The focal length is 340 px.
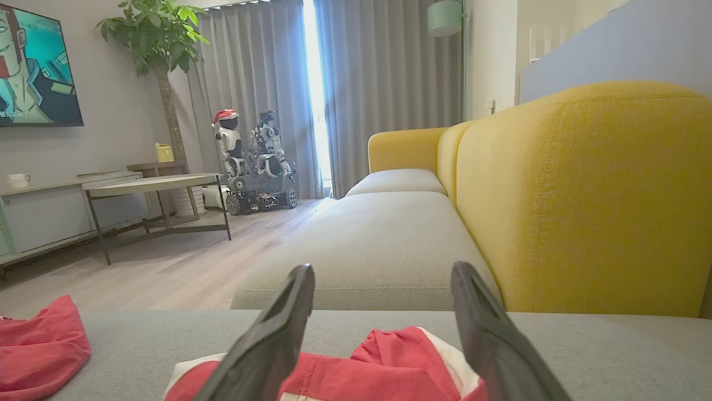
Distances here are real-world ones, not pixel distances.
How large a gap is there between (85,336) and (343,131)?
3.613 metres

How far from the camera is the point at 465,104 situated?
3.494 meters

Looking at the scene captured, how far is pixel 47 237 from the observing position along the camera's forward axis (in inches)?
82.48

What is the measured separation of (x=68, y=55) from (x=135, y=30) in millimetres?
640

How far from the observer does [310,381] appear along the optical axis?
23.2 centimetres

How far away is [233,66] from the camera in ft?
13.285

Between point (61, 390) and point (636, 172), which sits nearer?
point (61, 390)

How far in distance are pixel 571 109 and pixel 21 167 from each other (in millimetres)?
3064

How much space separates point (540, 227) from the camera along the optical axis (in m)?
0.541

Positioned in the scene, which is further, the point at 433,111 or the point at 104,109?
the point at 433,111

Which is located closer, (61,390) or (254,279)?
(61,390)

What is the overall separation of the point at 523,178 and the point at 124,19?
12.169 feet

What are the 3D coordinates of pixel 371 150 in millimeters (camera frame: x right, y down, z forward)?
(142, -435, 3115)

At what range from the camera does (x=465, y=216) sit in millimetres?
1214

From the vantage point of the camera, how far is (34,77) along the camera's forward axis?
94.04 inches

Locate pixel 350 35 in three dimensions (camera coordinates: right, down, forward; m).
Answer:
(-0.053, -1.686, 3.772)

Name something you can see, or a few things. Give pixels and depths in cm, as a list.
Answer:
- yellow backrest (592, 192): 50.2 cm
- low table (150, 185): 208.3 cm
- wall screen (4, 67): 220.2 cm

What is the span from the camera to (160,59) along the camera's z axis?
335.4 centimetres
